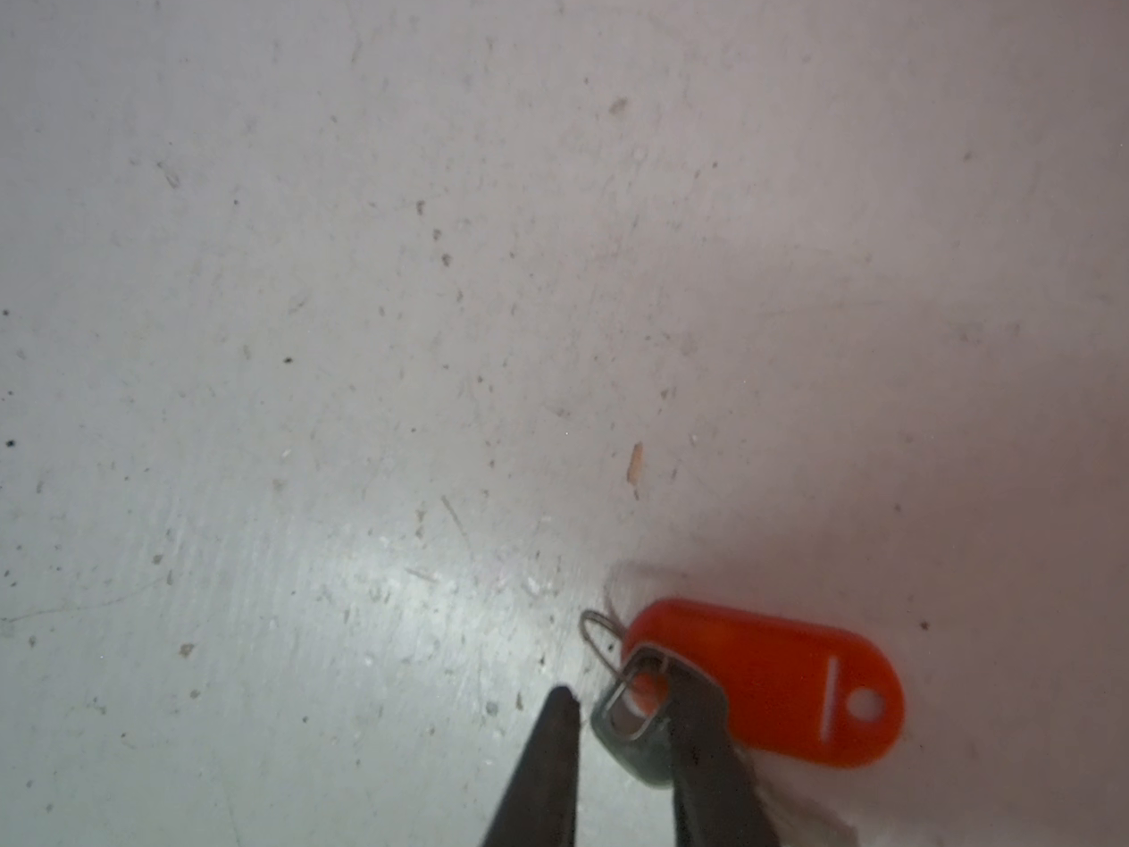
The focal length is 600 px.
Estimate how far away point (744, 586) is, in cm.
10.9
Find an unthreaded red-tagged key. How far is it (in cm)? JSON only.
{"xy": [807, 679], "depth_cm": 10.4}
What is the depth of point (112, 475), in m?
0.14
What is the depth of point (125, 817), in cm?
14.3
